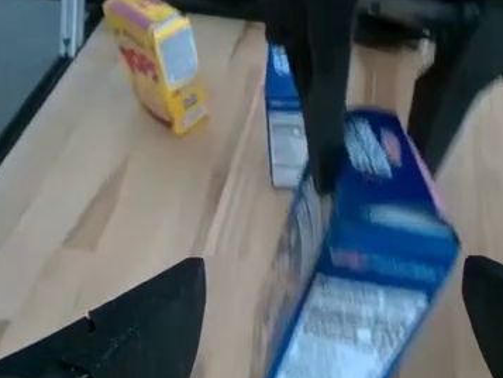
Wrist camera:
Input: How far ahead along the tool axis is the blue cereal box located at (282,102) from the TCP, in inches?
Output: about 10.1 in
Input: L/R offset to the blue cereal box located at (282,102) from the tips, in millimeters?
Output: left by 21 mm
